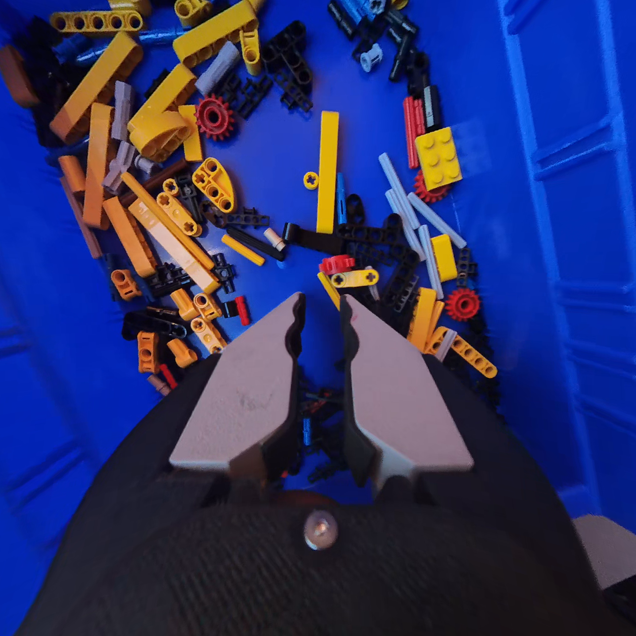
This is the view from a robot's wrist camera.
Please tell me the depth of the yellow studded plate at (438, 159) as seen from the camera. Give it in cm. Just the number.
13.8
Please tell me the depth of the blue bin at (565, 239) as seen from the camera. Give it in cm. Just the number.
10.1
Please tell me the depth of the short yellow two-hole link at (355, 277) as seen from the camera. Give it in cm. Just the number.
14.7
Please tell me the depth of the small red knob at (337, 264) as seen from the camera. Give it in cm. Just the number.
14.0
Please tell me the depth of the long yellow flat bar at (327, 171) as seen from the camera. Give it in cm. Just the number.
14.2
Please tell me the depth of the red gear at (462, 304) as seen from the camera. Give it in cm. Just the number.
15.6
